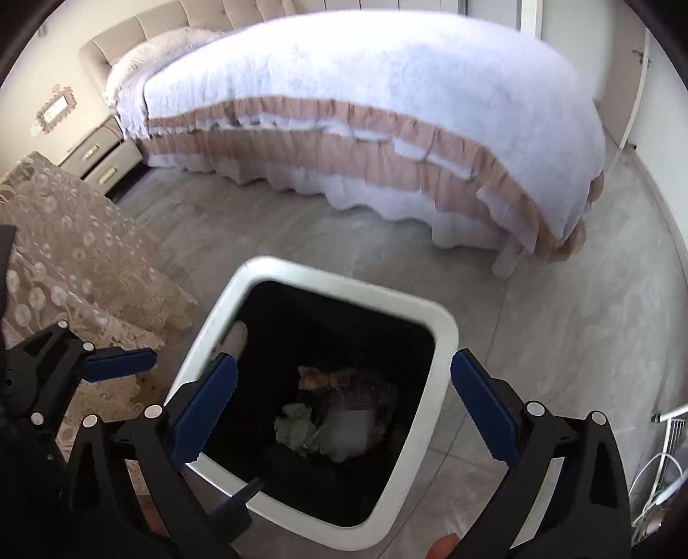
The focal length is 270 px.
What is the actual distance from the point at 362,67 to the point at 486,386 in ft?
1.419

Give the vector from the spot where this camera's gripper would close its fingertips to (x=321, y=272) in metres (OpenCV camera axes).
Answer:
(-0.020, -0.045, 0.096)

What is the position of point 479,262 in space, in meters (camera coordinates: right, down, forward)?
(0.299, -0.046, 0.533)

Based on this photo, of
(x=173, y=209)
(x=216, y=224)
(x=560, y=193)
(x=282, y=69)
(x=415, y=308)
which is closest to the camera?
(x=415, y=308)

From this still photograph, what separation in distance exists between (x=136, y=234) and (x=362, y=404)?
2.121ft

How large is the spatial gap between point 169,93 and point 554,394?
51.64 inches

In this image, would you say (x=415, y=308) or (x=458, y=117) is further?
(x=458, y=117)

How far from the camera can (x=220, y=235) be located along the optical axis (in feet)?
2.246

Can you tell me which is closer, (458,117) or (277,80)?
(458,117)

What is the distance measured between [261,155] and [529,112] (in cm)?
62.8

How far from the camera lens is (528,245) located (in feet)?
1.045

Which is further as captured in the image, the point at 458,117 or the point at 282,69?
the point at 282,69

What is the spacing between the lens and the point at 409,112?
333 mm

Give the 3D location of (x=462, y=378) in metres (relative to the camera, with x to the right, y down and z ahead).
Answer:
(0.049, 0.040, 0.097)

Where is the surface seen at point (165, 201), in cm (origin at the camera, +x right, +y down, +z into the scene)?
(-72.2, -33.1, 85.8)

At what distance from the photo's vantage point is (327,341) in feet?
1.106

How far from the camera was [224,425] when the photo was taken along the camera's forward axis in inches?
9.36

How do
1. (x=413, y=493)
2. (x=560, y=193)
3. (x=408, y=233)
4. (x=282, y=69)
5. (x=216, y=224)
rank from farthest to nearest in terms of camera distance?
(x=216, y=224) > (x=408, y=233) > (x=282, y=69) > (x=413, y=493) > (x=560, y=193)

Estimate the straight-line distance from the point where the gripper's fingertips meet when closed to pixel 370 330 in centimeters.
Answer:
12.2

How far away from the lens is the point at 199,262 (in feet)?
2.112

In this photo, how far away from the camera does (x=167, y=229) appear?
75.3 cm

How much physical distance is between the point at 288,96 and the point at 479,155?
366 millimetres

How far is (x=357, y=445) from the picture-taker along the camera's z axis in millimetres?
337

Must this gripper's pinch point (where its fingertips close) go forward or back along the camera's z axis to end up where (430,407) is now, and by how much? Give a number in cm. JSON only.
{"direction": "forward", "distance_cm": 3.1}

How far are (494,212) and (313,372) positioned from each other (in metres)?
0.364

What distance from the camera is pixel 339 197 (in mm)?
614

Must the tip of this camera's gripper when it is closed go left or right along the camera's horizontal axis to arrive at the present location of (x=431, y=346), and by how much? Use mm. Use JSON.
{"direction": "right", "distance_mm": 69}
